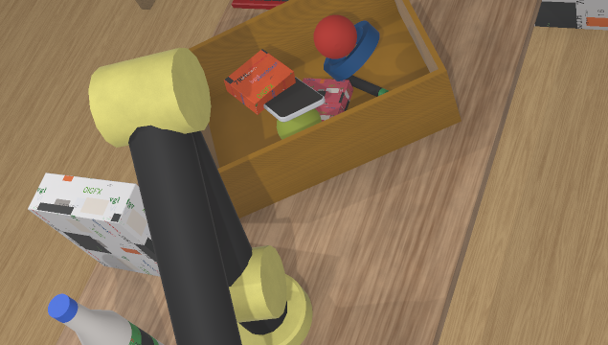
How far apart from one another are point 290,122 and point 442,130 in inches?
8.77

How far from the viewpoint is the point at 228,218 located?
2.821ft

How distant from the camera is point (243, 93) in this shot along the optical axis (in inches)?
43.30

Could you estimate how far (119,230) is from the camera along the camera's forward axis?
98.5 centimetres

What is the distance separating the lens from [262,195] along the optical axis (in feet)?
3.64

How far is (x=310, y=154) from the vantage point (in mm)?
1063

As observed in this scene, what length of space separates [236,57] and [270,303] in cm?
48.3

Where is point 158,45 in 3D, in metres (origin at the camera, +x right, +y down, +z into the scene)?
(-0.490, -0.427, 2.511)

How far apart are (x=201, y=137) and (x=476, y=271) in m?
1.07

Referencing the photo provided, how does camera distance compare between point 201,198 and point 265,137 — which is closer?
point 201,198

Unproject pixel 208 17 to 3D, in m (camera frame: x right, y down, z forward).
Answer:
(-0.320, -0.517, 2.497)

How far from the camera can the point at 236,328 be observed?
814mm

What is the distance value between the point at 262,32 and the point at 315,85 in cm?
12.2

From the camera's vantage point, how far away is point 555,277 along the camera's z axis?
1.66 m

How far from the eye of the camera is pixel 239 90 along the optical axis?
1103 mm

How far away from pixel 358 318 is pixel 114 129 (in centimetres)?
41.9

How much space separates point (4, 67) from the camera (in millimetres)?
2744

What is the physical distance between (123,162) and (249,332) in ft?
4.60

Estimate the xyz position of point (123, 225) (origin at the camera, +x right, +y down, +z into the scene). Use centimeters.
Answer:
(-23.5, 6.9, 96.6)
